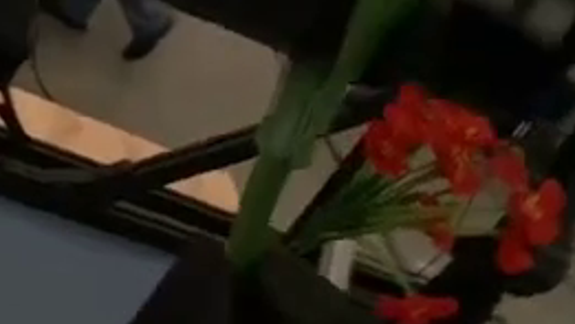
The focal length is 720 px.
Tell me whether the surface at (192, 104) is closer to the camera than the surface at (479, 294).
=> no
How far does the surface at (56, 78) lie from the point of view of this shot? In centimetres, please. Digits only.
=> 262.0
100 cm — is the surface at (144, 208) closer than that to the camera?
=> yes
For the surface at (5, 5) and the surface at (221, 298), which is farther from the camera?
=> surface at (5, 5)
